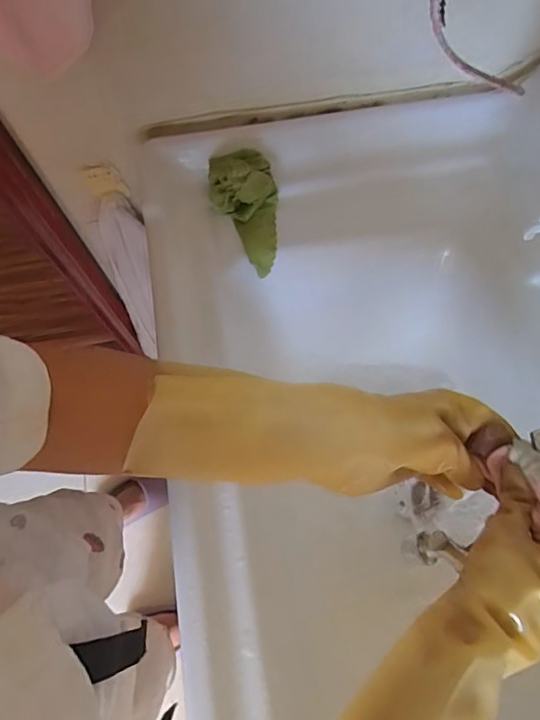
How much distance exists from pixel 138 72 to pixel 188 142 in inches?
3.23

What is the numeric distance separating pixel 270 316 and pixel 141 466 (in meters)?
0.299

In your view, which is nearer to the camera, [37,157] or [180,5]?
[180,5]

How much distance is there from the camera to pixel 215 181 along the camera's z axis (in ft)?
1.798

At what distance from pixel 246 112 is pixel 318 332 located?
24.9 centimetres

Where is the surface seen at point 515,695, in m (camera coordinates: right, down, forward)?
(0.209, 0.285, 0.437)

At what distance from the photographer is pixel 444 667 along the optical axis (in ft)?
1.008

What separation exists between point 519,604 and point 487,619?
2.2cm

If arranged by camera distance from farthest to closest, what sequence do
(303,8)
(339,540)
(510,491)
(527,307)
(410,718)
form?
(339,540) → (527,307) → (303,8) → (510,491) → (410,718)

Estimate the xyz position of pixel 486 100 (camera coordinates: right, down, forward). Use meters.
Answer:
(0.239, -0.285, 0.555)

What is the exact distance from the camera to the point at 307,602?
0.577 metres

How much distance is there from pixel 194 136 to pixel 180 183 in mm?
53

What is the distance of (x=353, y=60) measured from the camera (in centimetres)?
51.6

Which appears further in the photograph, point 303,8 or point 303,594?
point 303,594

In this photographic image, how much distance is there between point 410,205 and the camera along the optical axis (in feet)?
1.914

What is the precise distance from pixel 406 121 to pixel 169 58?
0.844 feet

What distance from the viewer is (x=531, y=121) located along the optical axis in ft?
1.789

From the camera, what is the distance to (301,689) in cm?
54.4

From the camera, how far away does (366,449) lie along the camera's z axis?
0.344 m

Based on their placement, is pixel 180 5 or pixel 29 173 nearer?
pixel 180 5

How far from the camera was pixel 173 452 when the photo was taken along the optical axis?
313 millimetres

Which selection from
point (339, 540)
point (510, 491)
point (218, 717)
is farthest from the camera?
point (339, 540)

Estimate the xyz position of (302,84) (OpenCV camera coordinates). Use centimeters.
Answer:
(3.5, -28.6, 53.2)
